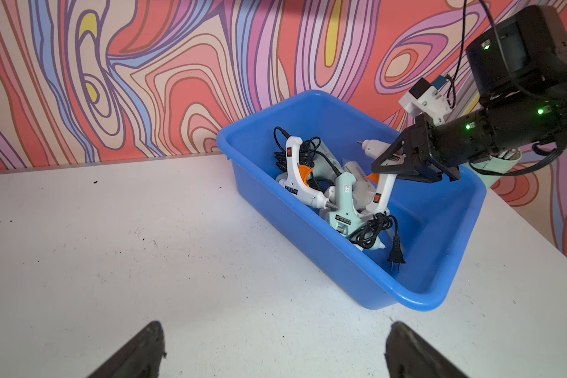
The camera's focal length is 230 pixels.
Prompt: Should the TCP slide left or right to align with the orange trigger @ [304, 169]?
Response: right

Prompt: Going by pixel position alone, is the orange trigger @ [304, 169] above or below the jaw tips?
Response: above

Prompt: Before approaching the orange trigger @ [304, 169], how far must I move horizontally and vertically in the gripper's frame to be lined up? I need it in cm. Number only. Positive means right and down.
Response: [5.8, 5.9]

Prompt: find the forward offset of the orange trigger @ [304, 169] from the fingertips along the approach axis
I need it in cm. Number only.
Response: 36.4

